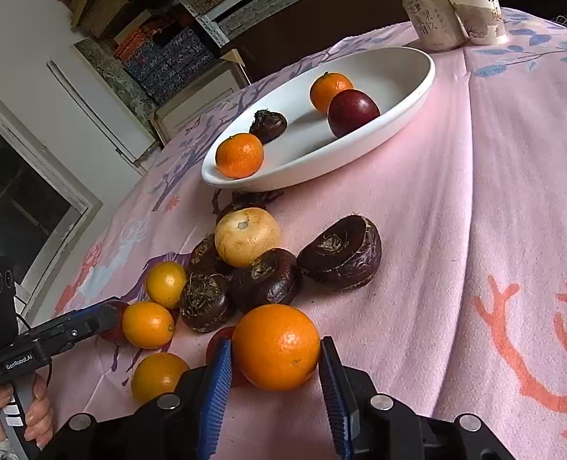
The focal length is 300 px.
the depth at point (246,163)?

10.7 inches

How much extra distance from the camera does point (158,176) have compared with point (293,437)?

17.9 inches

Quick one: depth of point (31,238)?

45.5 inches

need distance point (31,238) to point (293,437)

66.0 inches

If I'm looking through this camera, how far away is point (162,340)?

7.8 inches

